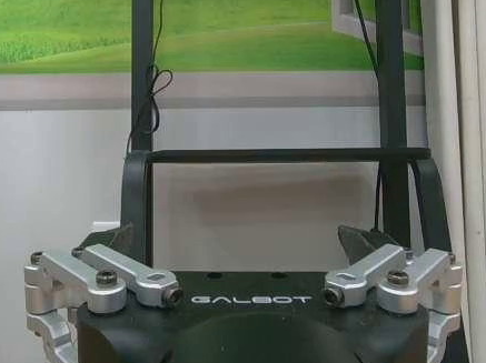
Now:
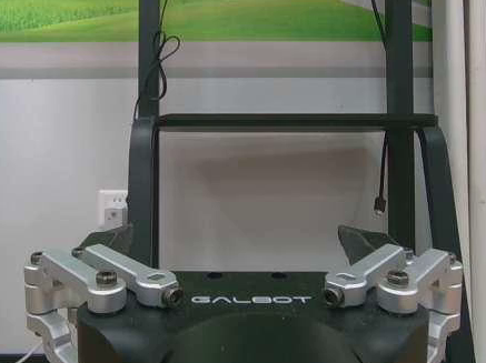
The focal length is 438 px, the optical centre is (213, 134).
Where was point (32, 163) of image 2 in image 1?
[25, 195]
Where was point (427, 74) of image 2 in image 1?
[420, 103]
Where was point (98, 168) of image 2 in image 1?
[91, 199]
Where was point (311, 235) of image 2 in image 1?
[307, 266]
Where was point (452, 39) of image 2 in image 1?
[443, 70]
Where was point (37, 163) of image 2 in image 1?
[29, 195]
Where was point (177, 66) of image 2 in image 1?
[171, 97]
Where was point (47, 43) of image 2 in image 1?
[41, 75]
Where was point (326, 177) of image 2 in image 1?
[321, 206]
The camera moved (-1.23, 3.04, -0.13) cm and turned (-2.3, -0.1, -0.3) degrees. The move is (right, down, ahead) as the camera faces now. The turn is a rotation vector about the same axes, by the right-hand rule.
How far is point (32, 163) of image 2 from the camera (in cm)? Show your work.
Match in image 1: (25, 195)
Lens distortion: small
With the camera's turn undone = (25, 195) rotated by (2.3, 0.1, 0.3) degrees = (27, 176)
Disparity in y = 176 - 163 = 13 px
Pixels from centre = 176 - 134 = 42 px
Depth = (focal length · move down - pixels from centre · move ahead) / disparity = (438 · 3.04 - 42 · (-0.13)) / 13 = (1331.52 - (-5.46)) / 13 = 1336.98 / 13 = 102.8 cm
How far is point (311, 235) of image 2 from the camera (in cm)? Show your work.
Match in image 1: (307, 266)
Lens distortion: small
With the camera's turn undone = (307, 266) rotated by (2.3, 0.1, 0.3) degrees = (306, 248)
Disparity in y = 248 - 235 = 13 px
Pixels from centre = 248 - 134 = 114 px
Depth = (focal length · move down - pixels from centre · move ahead) / disparity = (438 · 3.04 - 114 · (-0.13)) / 13 = (1331.52 - (-14.82)) / 13 = 1346.34 / 13 = 103.6 cm
